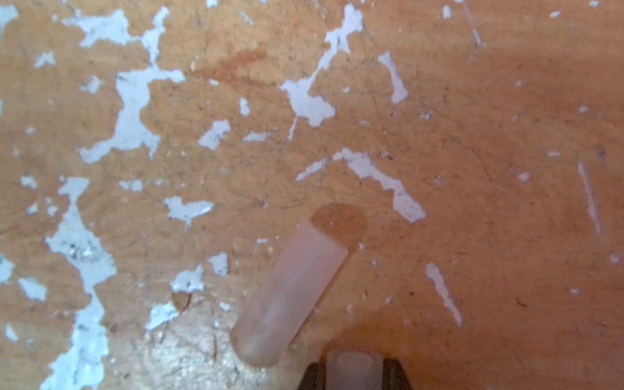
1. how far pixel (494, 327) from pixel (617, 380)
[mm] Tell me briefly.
Looks like 38 mm.
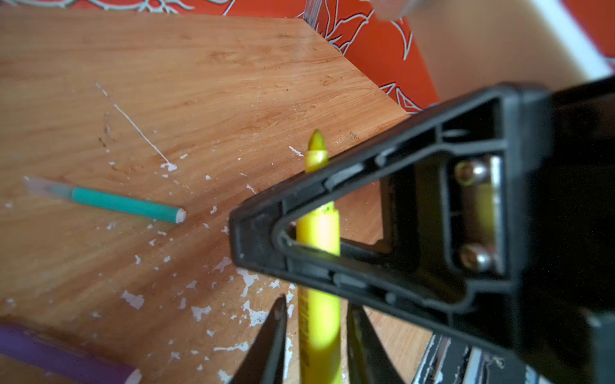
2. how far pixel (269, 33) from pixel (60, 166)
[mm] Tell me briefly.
Looks like 506 mm.
